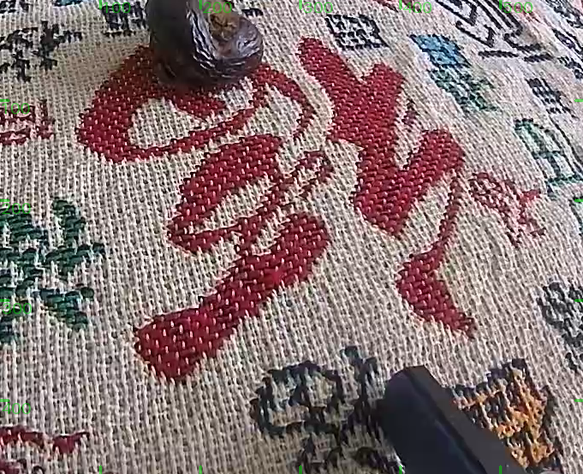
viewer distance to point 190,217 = 0.133 m
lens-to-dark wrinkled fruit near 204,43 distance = 0.145 m
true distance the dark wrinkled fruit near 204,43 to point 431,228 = 0.084 m
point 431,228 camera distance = 0.148 m
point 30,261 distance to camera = 0.117 m
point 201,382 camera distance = 0.110 m
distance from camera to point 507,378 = 0.126 m
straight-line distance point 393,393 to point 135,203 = 0.079 m
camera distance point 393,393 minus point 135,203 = -0.023 m
